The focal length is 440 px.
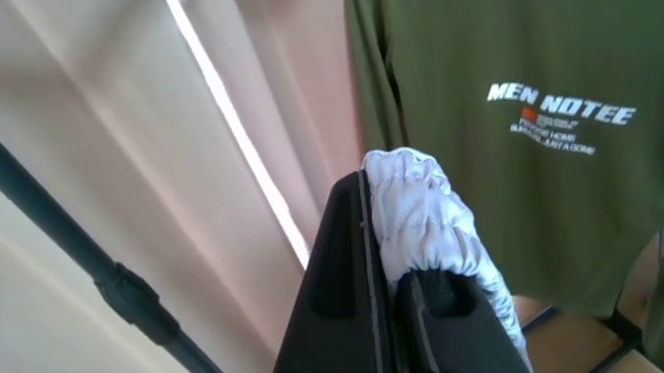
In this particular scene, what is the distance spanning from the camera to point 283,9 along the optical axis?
48.9 centimetres

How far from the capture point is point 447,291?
0.085 meters

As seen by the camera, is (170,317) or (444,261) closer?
(444,261)

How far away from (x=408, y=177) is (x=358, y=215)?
0.054 feet

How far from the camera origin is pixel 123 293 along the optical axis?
33.4 centimetres

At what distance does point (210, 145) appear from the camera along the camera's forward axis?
49.5cm

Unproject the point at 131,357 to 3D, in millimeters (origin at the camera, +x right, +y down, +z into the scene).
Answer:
(-312, 267, 667)

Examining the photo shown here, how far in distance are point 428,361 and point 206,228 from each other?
0.547m

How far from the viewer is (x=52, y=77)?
0.422 metres

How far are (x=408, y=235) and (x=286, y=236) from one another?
52.3 cm

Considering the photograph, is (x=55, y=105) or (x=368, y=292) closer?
(x=368, y=292)

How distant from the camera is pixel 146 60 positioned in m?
0.424

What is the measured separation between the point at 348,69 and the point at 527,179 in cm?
24.8

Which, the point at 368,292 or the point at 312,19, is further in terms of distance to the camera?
the point at 312,19

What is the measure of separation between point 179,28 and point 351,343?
397 millimetres

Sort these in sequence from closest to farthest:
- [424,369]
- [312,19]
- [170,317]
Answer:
[424,369], [170,317], [312,19]

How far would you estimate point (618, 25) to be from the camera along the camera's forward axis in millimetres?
360

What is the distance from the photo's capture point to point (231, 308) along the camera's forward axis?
0.699 meters

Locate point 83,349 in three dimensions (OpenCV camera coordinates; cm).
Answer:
(-34.6, 22.8, 59.8)

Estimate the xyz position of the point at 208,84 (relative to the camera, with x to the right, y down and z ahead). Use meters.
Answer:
(-0.124, -0.102, 0.444)

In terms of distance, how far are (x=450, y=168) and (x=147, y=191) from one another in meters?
0.367

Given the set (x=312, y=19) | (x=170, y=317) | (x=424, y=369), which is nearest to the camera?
(x=424, y=369)

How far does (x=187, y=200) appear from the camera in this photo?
1.803 feet
